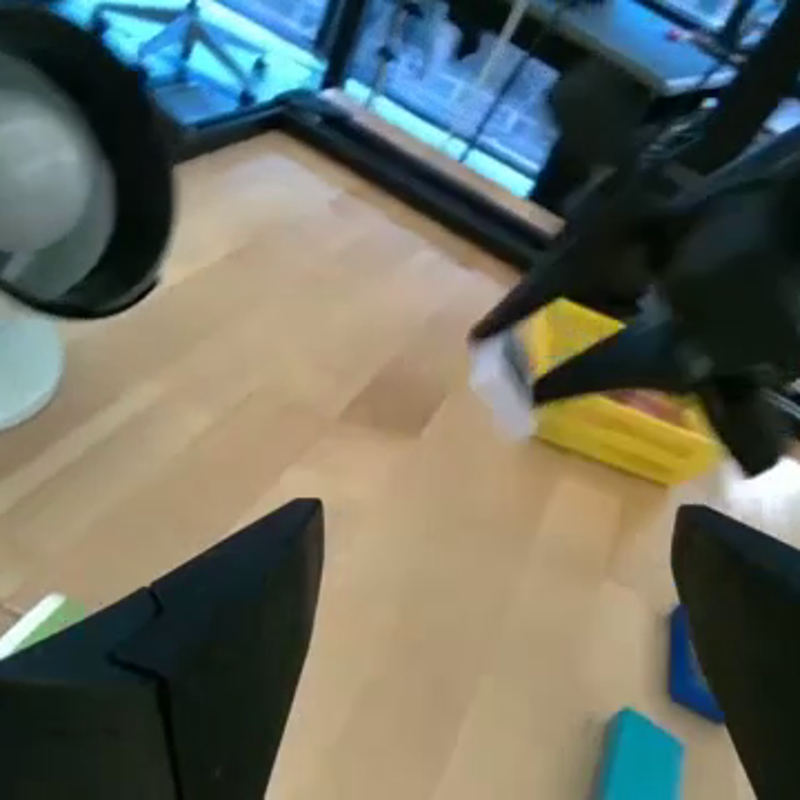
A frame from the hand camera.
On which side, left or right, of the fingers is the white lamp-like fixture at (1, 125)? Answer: left
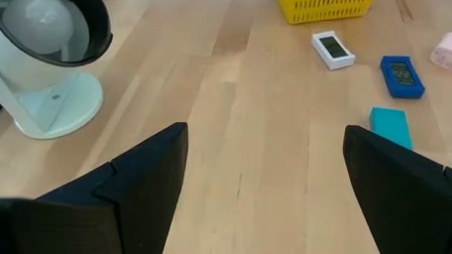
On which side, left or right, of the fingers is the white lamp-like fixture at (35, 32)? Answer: left
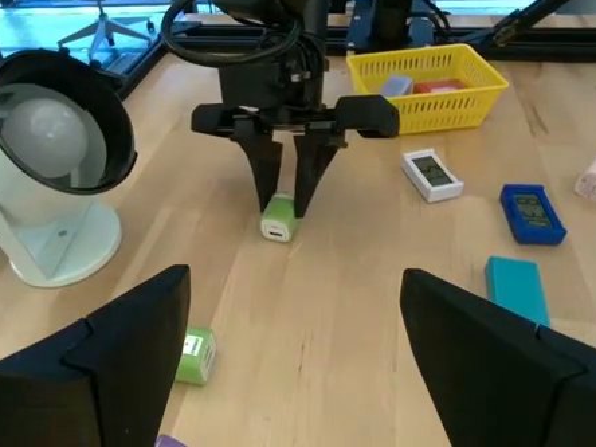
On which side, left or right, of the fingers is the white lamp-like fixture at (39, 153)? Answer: left
